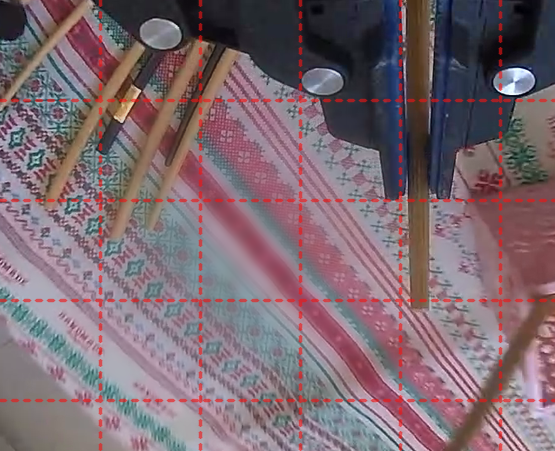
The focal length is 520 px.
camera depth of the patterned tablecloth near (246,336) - 0.321 metres.
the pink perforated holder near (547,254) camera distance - 0.200 metres.
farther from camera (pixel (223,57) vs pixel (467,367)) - Pixel (467,367).
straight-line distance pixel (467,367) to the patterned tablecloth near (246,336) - 0.145 metres.
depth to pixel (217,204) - 0.287 metres.
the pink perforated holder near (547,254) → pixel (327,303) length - 0.142 metres.
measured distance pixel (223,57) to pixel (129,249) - 0.124 metres.
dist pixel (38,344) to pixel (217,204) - 0.175 metres.
